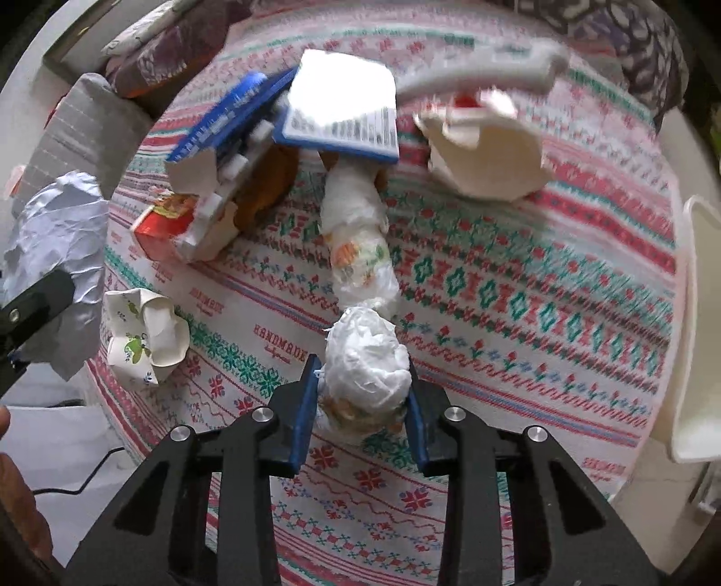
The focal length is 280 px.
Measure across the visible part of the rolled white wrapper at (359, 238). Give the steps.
Real size ≈ 2.9 cm
Edges: (326, 245), (386, 234)
Size in pixels = √((386 - 326)² + (245 - 234)²) = 61 px
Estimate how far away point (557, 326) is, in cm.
11.7
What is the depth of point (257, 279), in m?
0.167
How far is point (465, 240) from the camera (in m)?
0.138
